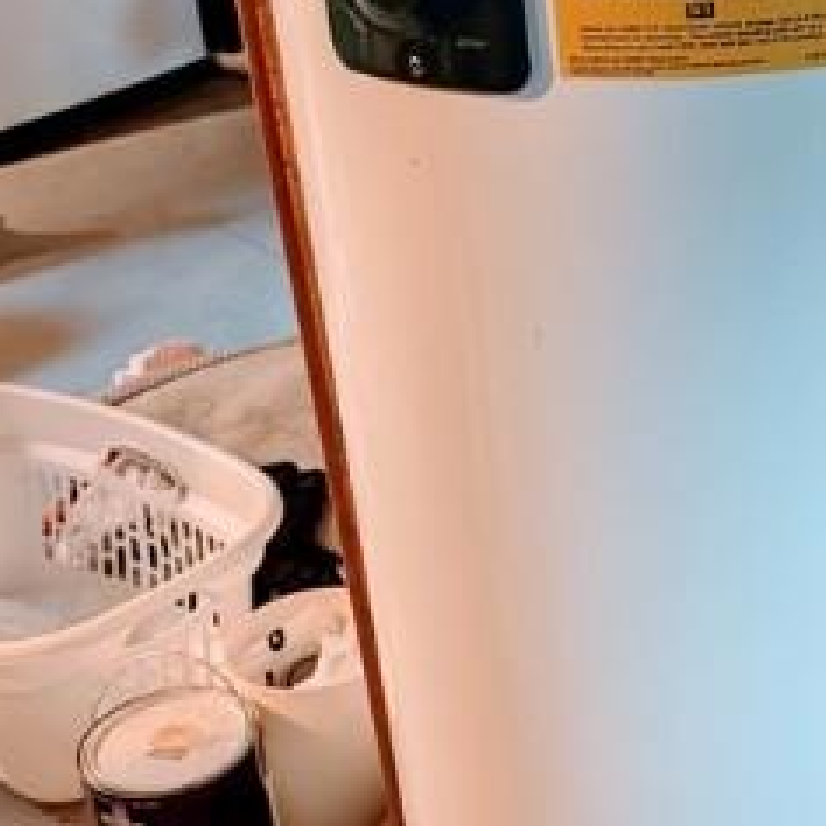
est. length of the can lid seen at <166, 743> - 0.5 ft
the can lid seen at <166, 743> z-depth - 6.4 ft
